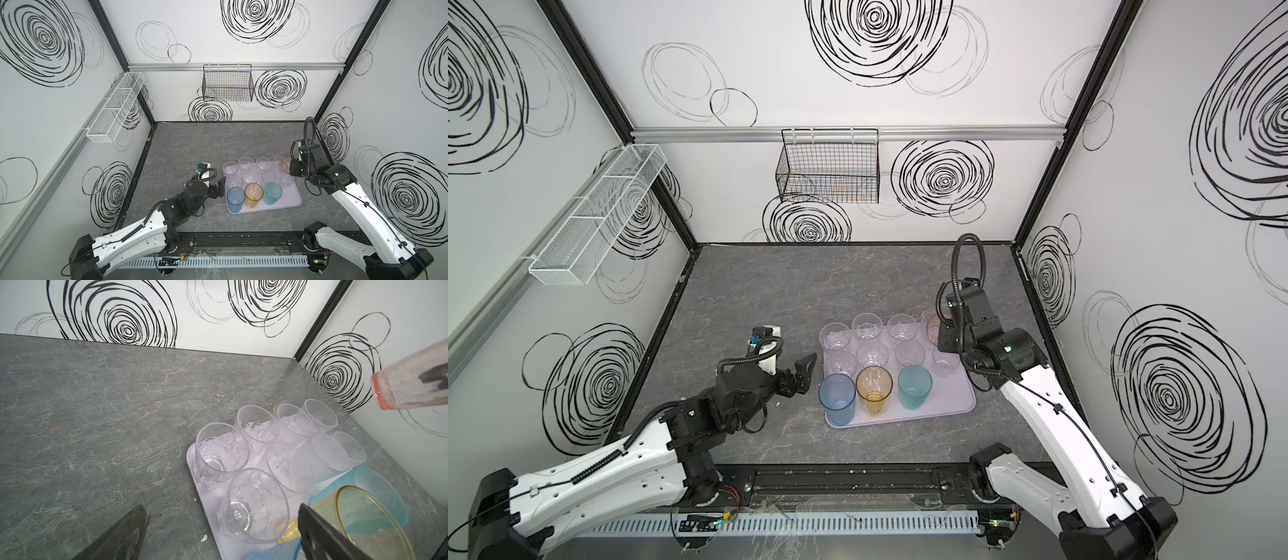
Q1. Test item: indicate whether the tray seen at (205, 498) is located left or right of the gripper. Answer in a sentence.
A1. In the photo, the tray seen at (205, 498) is found to the left of the gripper.

